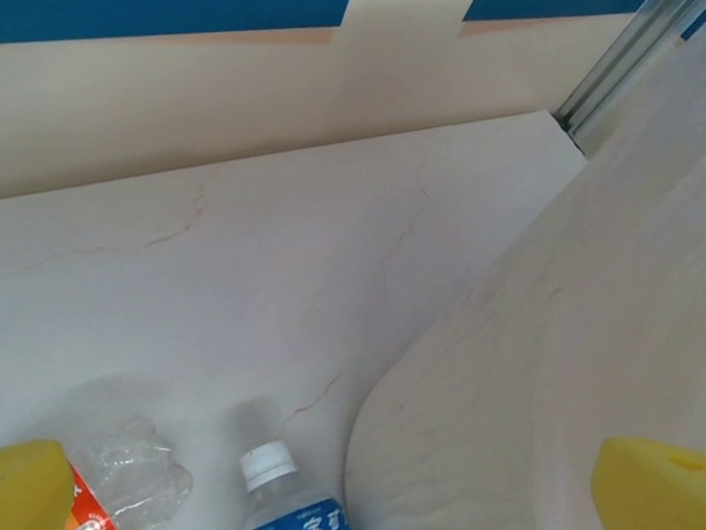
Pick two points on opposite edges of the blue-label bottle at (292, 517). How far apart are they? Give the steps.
Physical size ≈ 5.4 cm
Edges: (246, 520), (343, 514)
Size in the image = √((343 − 246)² + (520 − 514)²) = 97 px
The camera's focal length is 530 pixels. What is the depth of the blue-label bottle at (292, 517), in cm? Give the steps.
Distance from the camera = focal length × physical size ÷ size in the image = 530 × 5.4 ÷ 97 = 29.5 cm
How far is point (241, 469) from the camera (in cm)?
34.0
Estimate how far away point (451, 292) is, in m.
0.463
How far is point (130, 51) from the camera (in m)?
0.347
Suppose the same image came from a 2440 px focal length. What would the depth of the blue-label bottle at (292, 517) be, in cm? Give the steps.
Distance from the camera = focal length × physical size ÷ size in the image = 2440 × 5.4 ÷ 97 = 135.8 cm
